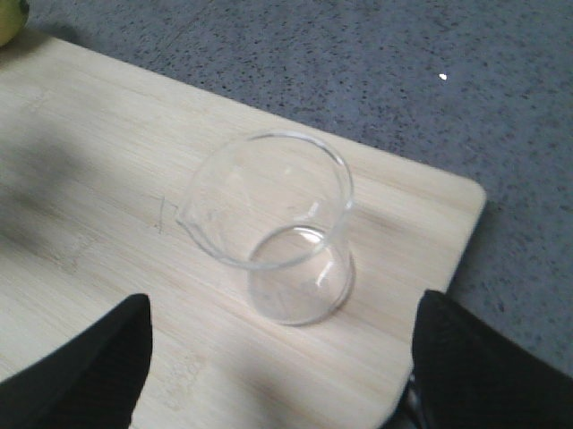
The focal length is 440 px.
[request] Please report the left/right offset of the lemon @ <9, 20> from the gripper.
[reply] The left/right gap between the gripper fingers and the lemon @ <9, 20> measures 6.6 inches to the left.
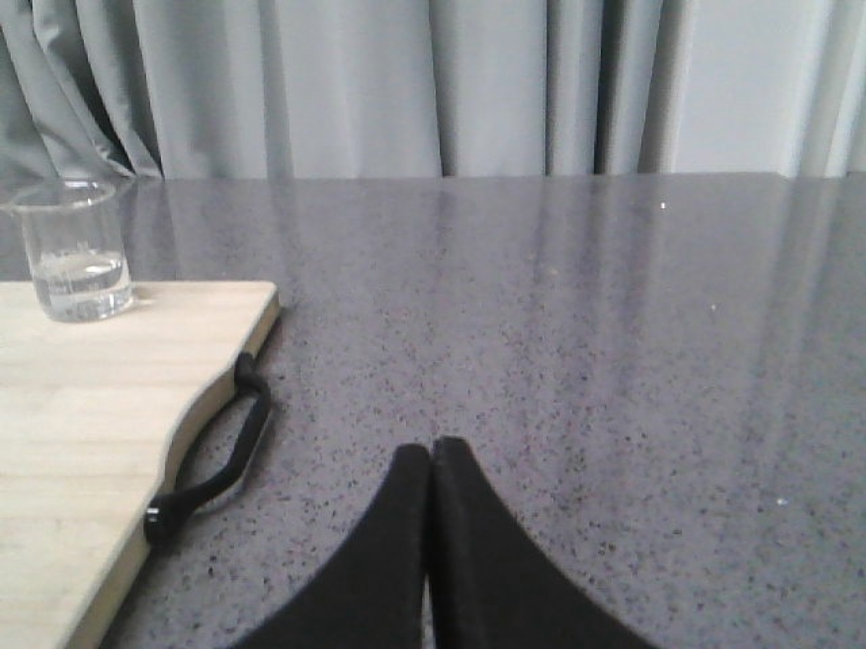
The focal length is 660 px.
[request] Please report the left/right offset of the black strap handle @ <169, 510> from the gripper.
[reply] The left/right gap between the gripper fingers and the black strap handle @ <169, 510> measures 3.5 inches to the left.
